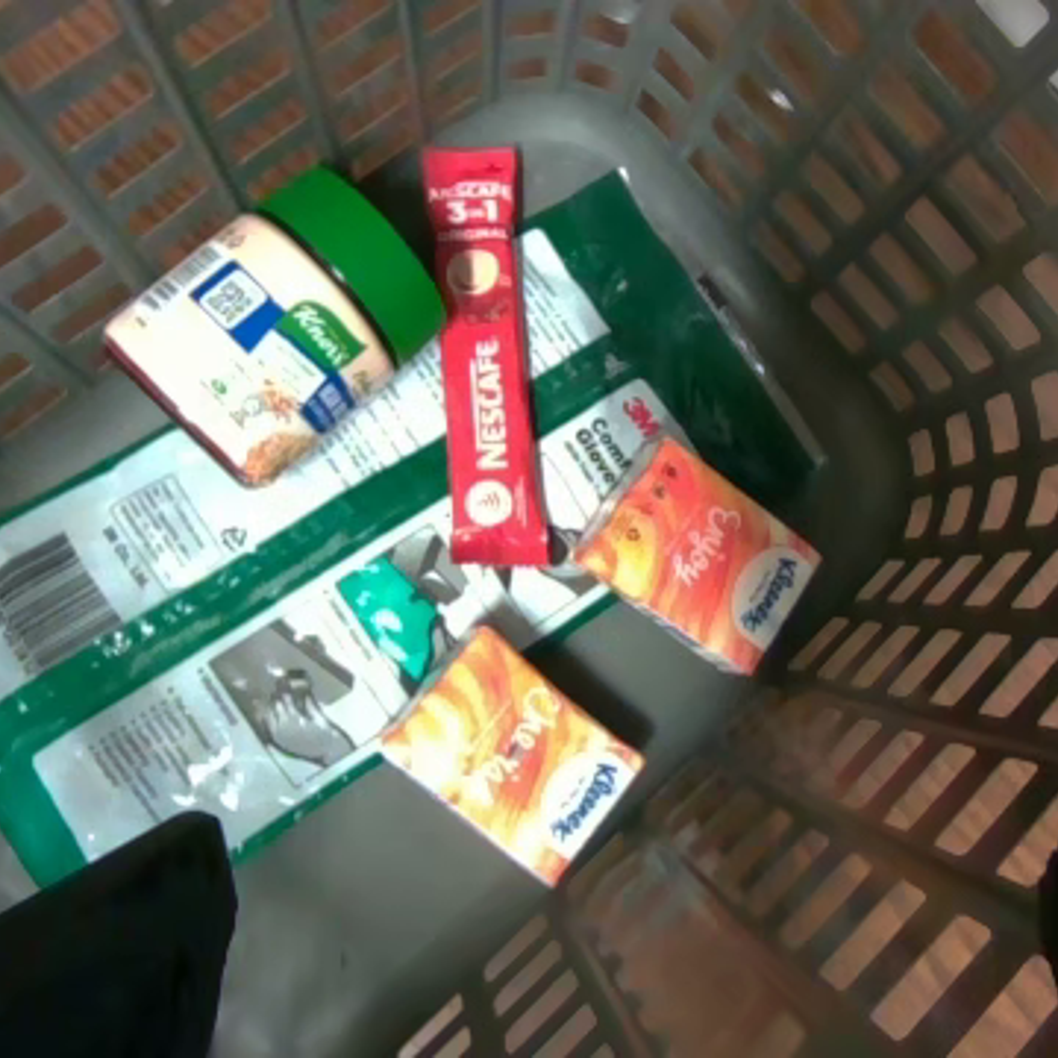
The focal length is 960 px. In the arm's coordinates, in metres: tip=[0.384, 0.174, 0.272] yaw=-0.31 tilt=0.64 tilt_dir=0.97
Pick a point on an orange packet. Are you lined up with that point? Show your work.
Orange packet: at (495, 745)
Spot straight below the gripper: (483, 733)
Gap right in the picture ~ 0.004 m
Gap up in the picture ~ -0.003 m
Picture right, in the arm's axes = (cos(yaw), sin(yaw)) = (cos(-0.31), sin(-0.31)) = (0.952, -0.305)
Picture up, in the arm's axes = (-sin(yaw), cos(yaw)) = (0.305, 0.952)
Move = gap right * picture right + gap up * picture up = 0.004 * (0.952, -0.305) + (-0.003) * (0.305, 0.952) = (0.003, -0.004) m
New position = tip + move = (0.384, 0.174) + (0.003, -0.004) = (0.387, 0.170) m
Distance to move = sqrt(0.003**2 + (-0.004)**2) = 0.005 m
Lined up (within 0.02 m)? 0.005 < 0.02, so yes
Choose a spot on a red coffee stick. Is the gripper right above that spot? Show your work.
Red coffee stick: at (501, 527)
Spot straight below the gripper: (483, 733)
Gap right in the picture ~ 0.004 m
Gap up in the picture ~ 0.069 m
Picture right, in the arm's axes = (cos(yaw), sin(yaw)) = (cos(-0.31), sin(-0.31)) = (0.952, -0.305)
Picture up, in the arm's axes = (-sin(yaw), cos(yaw)) = (0.305, 0.952)
Move = gap right * picture right + gap up * picture up = 0.004 * (0.952, -0.305) + 0.069 * (0.305, 0.952) = (0.025, 0.064) m
New position = tip + move = (0.384, 0.174) + (0.025, 0.064) = (0.409, 0.238) m
Distance to move = sqrt(0.025**2 + 0.064**2) = 0.069 m
Lined up (within 0.02 m)? 0.069 >= 0.02, so no
